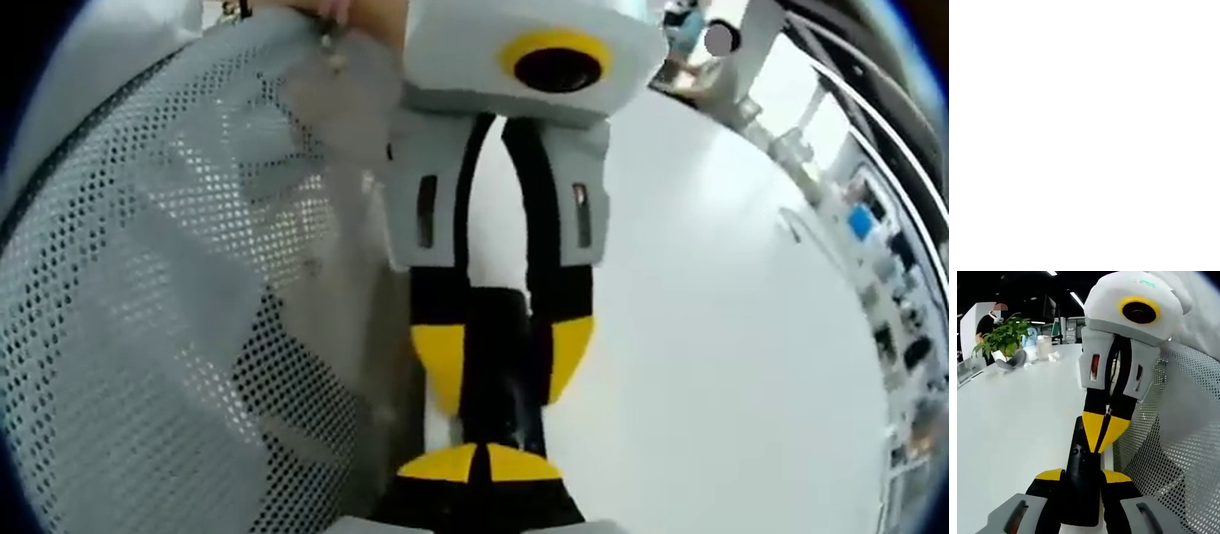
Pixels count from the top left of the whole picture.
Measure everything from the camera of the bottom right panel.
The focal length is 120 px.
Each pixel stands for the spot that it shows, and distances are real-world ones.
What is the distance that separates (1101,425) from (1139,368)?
6.8 cm

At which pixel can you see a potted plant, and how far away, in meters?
(1004, 337), 0.418 meters

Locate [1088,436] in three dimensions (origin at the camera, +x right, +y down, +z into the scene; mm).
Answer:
(0, 34, 113)

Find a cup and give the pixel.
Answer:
(1044, 345)

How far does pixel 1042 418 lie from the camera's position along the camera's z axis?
0.199 m

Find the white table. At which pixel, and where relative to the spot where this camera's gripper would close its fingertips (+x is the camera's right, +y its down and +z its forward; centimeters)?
[996, 429], offset (-17.1, -1.4, 4.8)

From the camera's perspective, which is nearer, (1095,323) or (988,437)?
(1095,323)

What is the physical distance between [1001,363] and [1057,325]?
148.8 centimetres

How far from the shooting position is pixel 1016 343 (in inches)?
18.89

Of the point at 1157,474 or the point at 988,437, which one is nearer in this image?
the point at 1157,474

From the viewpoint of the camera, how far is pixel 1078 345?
1159 mm

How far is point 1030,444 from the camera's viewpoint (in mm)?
151

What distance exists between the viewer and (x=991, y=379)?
417 millimetres

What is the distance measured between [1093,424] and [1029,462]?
0.103 m

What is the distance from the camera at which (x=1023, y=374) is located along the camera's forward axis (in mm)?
408

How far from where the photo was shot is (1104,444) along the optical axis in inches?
4.50

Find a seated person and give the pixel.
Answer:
(988, 323)

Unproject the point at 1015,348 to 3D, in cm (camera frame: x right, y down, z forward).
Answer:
(-39.4, -31.1, 49.3)

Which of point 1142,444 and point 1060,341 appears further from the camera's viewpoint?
point 1060,341

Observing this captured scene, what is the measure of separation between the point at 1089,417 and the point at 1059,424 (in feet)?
0.320

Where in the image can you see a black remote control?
[1080,493]

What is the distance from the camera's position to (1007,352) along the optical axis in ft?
1.559
